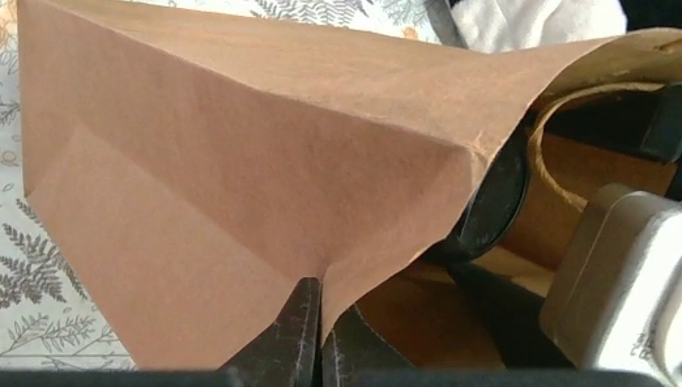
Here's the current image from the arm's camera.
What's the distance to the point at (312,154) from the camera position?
13.6 cm

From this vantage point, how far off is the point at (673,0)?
52.0 cm

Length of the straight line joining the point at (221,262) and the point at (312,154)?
5.9 cm

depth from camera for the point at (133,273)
22.3 cm

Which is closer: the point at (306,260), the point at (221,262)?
the point at (306,260)

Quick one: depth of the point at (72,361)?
34.3 cm

